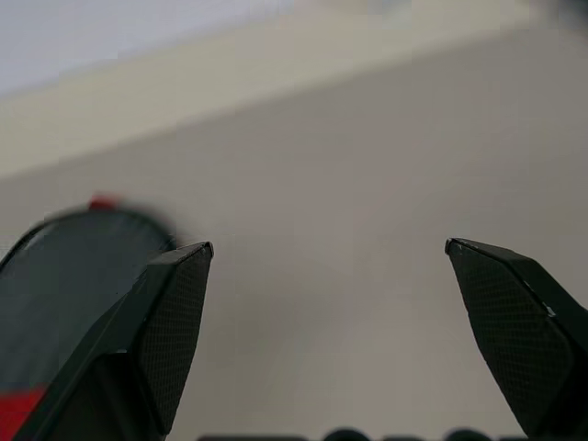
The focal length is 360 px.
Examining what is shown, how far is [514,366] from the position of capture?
74mm

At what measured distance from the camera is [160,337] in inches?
2.67

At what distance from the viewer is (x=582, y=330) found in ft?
0.203

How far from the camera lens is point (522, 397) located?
0.236 feet

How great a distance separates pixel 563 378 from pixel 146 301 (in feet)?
0.246

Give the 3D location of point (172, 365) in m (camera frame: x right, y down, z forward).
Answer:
(-0.024, 0.029, 0.073)

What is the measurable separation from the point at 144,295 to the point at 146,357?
1.2cm

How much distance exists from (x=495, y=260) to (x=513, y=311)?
12mm

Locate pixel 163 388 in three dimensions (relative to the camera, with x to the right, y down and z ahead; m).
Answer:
(-0.024, 0.032, 0.068)

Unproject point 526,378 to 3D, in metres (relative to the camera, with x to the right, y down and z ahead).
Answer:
(0.047, 0.031, 0.070)

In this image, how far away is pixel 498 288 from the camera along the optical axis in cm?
8.0

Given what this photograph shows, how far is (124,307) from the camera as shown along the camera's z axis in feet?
0.221

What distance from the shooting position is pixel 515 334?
7.3 centimetres

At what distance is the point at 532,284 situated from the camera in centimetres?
7.2

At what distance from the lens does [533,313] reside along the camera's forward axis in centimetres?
6.8
